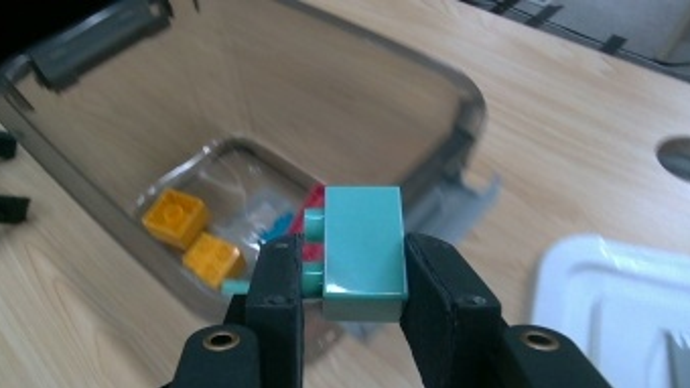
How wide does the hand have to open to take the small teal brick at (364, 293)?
roughly 1.7 cm
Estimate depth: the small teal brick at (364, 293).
roughly 9.2 cm
